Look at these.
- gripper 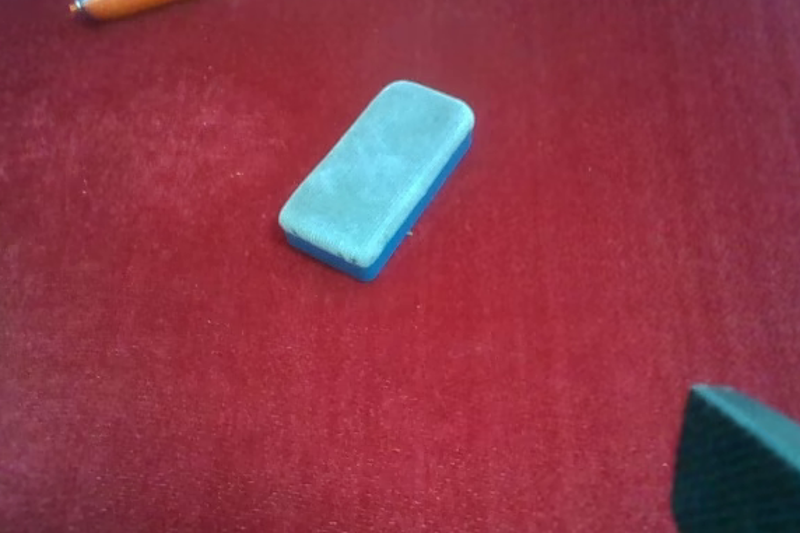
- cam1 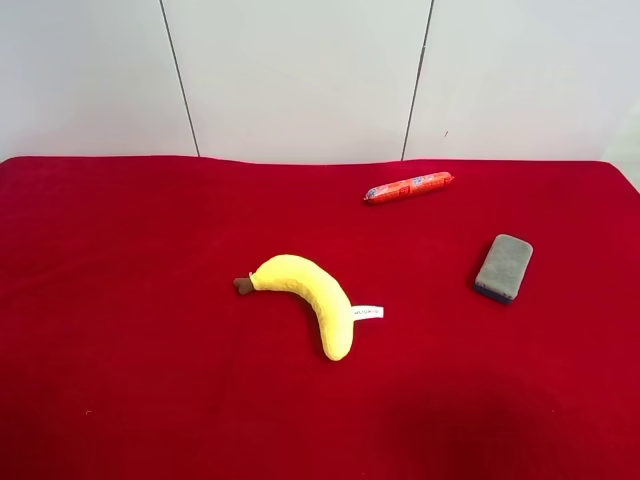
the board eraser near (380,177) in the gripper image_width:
0.057 meters
